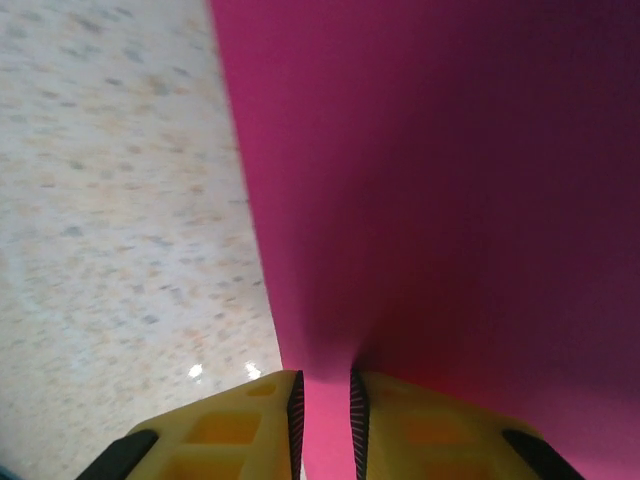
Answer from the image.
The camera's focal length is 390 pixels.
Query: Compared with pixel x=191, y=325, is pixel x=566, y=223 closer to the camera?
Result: yes
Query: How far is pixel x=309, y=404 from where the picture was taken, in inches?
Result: 4.2 inches
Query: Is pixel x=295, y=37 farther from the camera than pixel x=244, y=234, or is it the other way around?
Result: pixel x=244, y=234
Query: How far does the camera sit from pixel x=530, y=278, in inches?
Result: 2.8 inches
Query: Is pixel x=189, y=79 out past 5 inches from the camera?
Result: no
